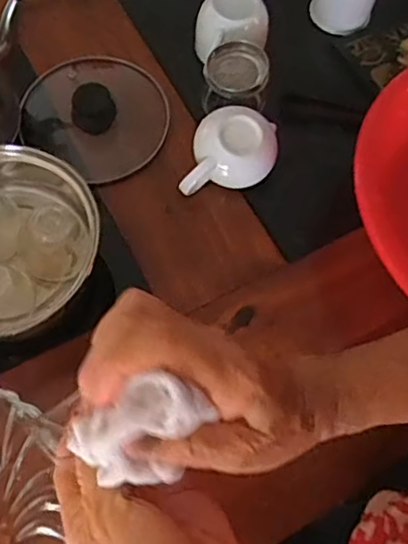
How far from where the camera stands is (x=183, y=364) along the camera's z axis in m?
0.269

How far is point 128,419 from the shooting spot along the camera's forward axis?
0.265 metres

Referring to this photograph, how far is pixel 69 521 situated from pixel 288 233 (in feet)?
1.141

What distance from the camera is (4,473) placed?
49.1 cm

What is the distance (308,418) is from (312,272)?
0.922ft

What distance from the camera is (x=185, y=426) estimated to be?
0.271 metres

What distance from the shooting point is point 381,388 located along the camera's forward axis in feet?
1.096

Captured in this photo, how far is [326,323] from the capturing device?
56.6cm

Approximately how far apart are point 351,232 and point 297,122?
0.423ft

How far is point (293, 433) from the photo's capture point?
12.11 inches

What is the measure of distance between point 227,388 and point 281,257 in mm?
323

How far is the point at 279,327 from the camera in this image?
0.563 m

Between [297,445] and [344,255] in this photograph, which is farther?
[344,255]

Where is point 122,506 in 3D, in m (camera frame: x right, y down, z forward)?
(-0.038, 0.106, 0.299)

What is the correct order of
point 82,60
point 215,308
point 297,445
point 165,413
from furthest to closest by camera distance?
point 82,60 > point 215,308 > point 297,445 > point 165,413

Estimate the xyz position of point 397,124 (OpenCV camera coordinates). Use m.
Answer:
(0.170, -0.131, 0.553)

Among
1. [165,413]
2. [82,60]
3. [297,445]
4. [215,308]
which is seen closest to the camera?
[165,413]

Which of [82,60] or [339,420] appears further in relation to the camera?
[82,60]

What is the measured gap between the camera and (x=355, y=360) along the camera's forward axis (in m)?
0.356

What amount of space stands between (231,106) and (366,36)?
21.7 centimetres

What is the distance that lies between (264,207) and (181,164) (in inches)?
3.55

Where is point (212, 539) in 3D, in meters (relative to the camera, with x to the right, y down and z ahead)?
(0.003, 0.124, 0.309)

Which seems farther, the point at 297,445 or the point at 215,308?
the point at 215,308
